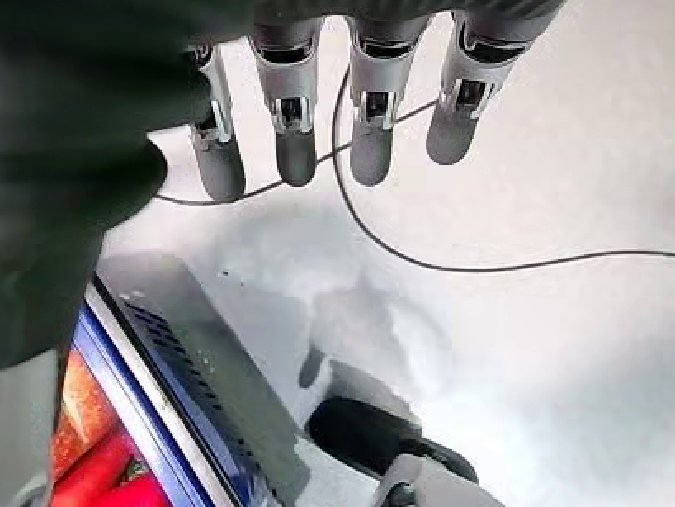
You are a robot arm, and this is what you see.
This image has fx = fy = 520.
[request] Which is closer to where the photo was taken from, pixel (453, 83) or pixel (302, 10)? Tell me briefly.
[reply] Looks like pixel (302, 10).
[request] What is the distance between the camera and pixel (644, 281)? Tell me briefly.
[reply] Depth: 58 centimetres.
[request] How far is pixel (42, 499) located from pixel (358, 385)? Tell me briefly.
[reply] It comes to 55 centimetres.
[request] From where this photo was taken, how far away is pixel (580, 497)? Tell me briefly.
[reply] 56 centimetres from the camera.
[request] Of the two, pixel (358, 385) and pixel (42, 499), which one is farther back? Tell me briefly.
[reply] Pixel (358, 385) is the more distant one.
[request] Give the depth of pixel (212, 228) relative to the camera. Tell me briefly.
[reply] Estimated at 66 centimetres.
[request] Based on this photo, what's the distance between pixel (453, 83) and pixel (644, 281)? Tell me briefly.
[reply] It's about 53 centimetres.
